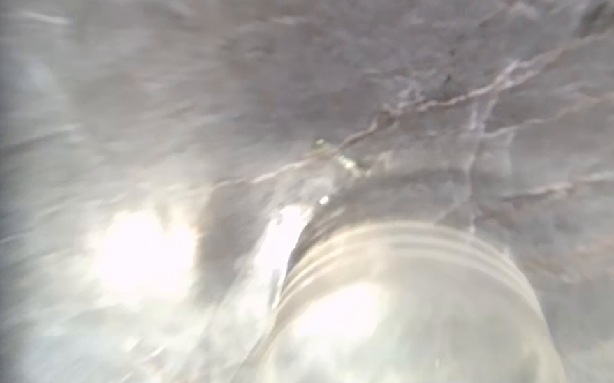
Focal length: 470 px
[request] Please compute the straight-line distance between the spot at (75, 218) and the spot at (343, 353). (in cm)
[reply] 6.7 cm
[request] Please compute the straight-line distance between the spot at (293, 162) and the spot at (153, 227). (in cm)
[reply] 3.5 cm
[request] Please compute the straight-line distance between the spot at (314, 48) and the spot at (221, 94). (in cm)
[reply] 2.0 cm
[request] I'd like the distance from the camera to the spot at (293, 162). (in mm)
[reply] 94 mm
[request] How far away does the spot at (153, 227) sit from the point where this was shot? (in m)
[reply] 0.106 m
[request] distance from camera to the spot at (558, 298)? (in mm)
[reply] 100 mm
